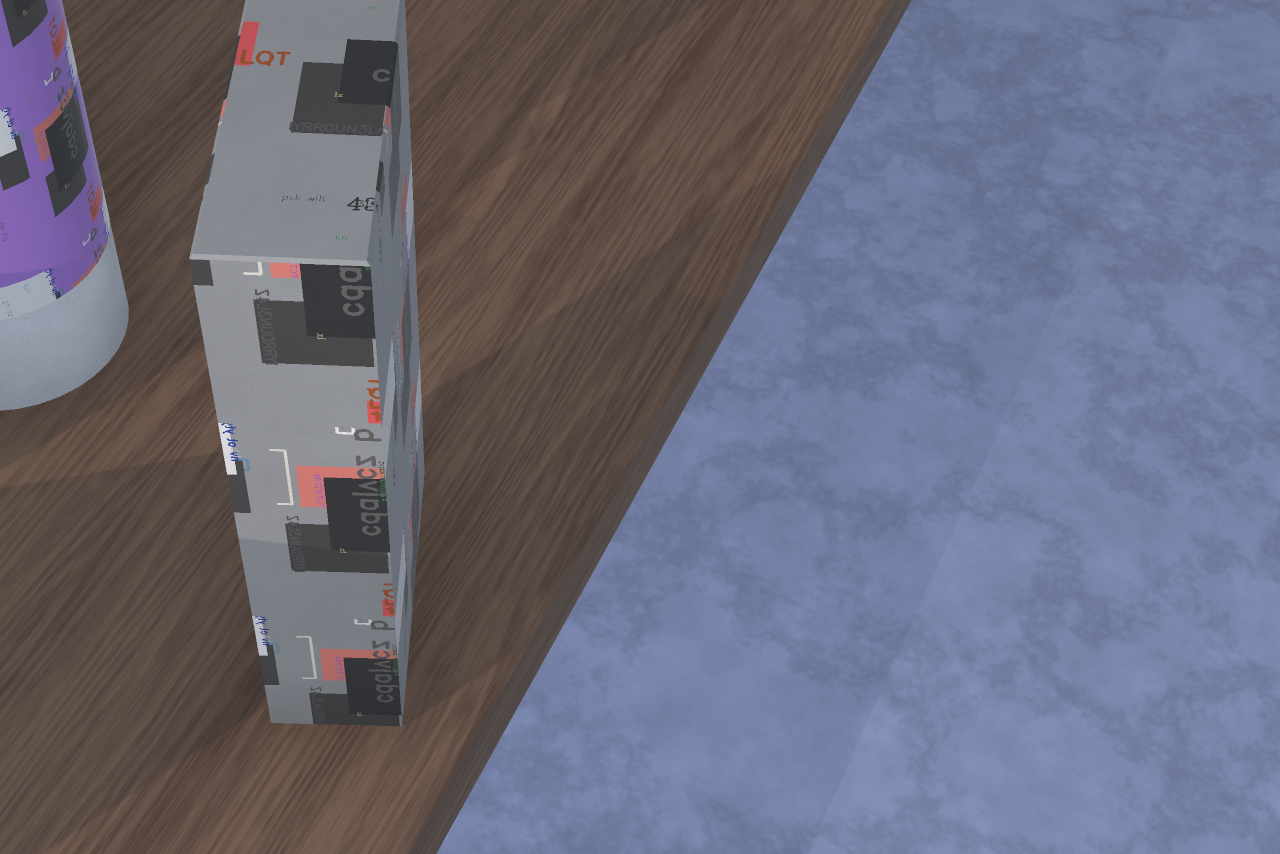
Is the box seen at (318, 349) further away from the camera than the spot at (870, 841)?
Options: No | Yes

No

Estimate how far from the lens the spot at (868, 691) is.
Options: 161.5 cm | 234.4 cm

161.5 cm

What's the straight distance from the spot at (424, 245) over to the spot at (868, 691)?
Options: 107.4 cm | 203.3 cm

107.4 cm

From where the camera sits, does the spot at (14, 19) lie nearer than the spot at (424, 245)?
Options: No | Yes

Yes

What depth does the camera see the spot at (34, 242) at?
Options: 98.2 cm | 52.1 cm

52.1 cm

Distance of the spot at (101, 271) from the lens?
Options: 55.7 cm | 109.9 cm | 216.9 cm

55.7 cm

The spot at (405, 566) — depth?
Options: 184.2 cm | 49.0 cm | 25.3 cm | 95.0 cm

49.0 cm

